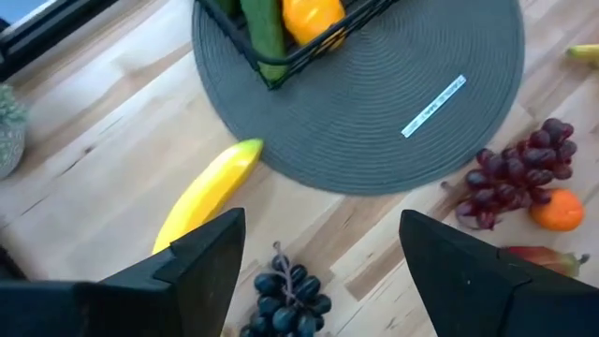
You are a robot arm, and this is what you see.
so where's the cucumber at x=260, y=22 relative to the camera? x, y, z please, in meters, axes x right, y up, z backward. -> [-0.039, 0.141, -0.286]
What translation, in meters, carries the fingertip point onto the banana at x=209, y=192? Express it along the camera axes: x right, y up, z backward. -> [-0.093, 0.000, -0.161]
